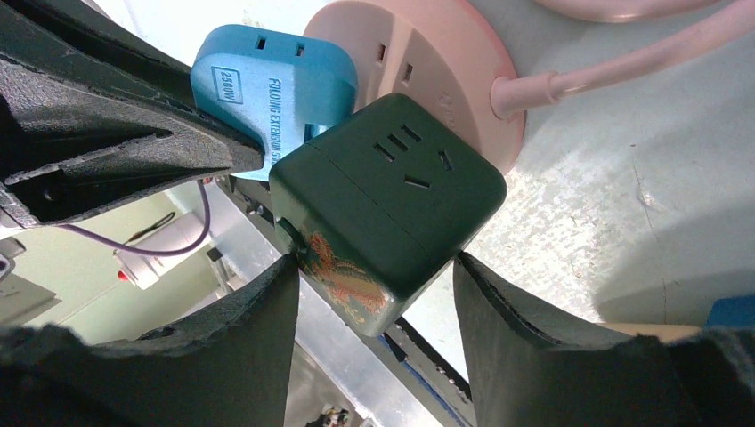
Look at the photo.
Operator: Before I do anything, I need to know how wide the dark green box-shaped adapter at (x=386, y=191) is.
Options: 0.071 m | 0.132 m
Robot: 0.071 m
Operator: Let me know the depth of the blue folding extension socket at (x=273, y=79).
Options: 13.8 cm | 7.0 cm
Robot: 13.8 cm
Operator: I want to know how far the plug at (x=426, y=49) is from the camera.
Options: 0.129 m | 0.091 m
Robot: 0.129 m
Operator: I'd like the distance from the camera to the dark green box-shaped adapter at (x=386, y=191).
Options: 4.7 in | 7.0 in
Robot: 4.7 in
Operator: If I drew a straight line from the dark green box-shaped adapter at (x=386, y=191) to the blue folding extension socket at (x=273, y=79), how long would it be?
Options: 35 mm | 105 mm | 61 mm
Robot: 61 mm
